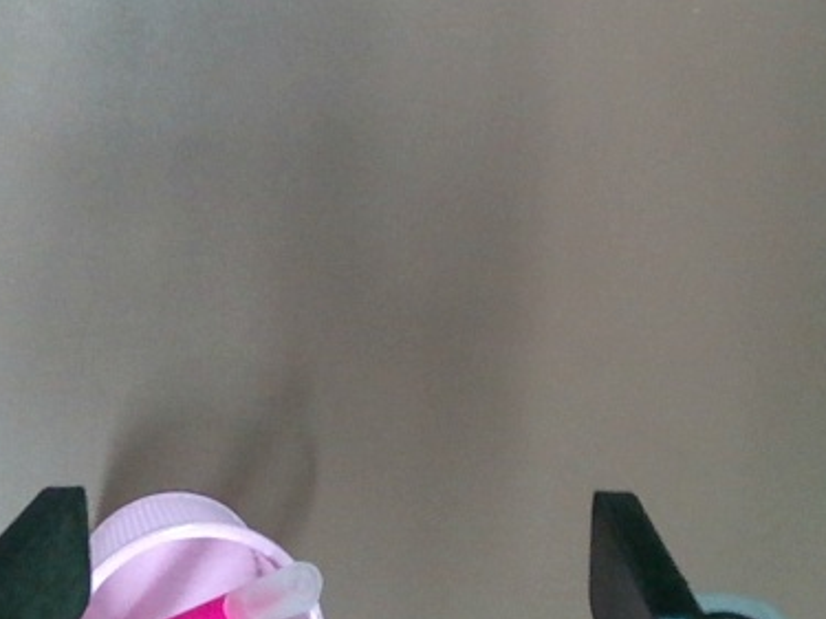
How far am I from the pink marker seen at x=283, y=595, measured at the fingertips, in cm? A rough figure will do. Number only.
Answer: 13
